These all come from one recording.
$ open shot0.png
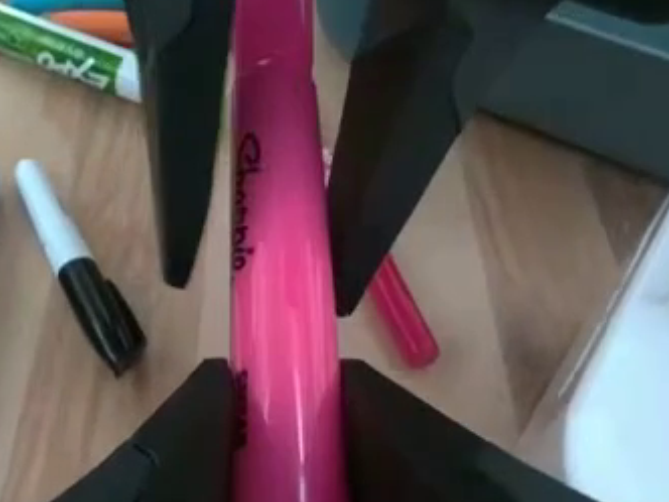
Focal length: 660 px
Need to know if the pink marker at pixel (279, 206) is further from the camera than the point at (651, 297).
Nope.
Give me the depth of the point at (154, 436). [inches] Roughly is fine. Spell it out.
Three inches.
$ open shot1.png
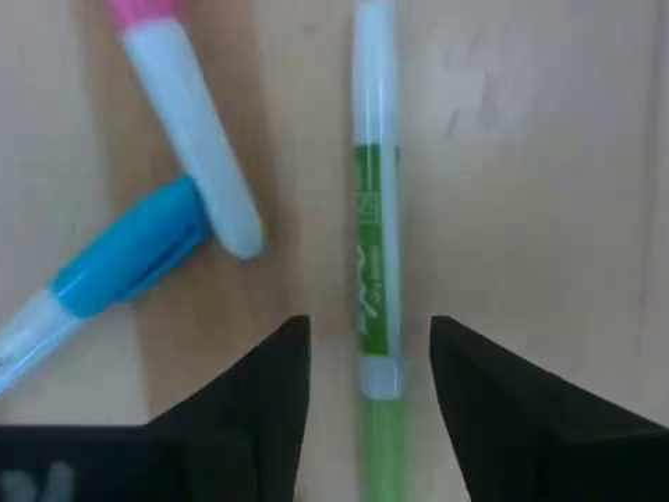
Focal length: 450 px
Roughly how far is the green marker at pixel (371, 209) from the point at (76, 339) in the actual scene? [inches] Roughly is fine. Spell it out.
Three inches.
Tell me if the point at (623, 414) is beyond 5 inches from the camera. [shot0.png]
Yep.
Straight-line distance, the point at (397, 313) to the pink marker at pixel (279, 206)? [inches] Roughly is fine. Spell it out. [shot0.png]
Four inches.
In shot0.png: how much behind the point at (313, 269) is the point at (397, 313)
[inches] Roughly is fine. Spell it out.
Three inches.
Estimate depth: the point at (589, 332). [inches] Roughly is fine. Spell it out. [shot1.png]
Five inches.
